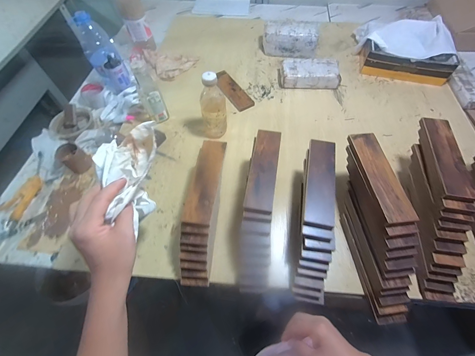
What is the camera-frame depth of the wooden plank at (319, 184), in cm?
53.1
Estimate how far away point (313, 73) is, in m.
0.86
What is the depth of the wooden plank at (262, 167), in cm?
54.4
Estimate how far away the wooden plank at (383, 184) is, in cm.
50.5
